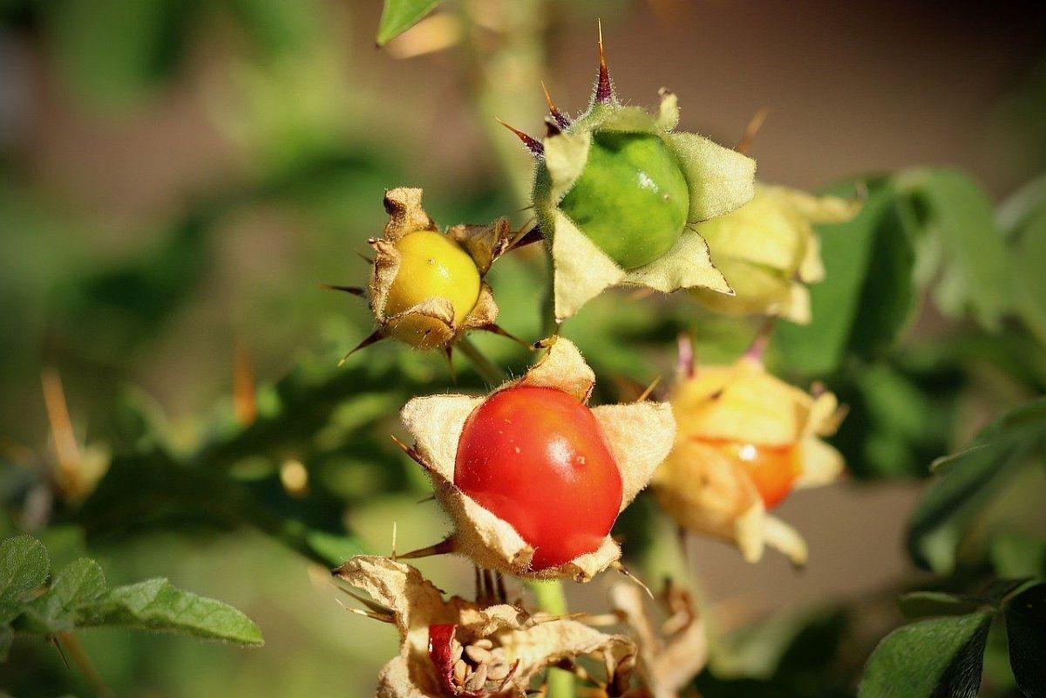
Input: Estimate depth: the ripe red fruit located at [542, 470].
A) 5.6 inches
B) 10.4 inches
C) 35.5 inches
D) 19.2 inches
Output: A
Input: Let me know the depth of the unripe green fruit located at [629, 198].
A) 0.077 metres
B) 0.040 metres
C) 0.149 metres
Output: C
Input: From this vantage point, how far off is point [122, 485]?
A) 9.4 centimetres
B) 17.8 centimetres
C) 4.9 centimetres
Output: B
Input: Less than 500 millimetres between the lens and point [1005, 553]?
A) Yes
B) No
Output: A
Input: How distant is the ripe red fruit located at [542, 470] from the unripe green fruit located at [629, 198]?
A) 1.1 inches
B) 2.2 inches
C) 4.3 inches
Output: A
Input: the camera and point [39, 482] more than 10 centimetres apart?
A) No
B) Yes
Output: B
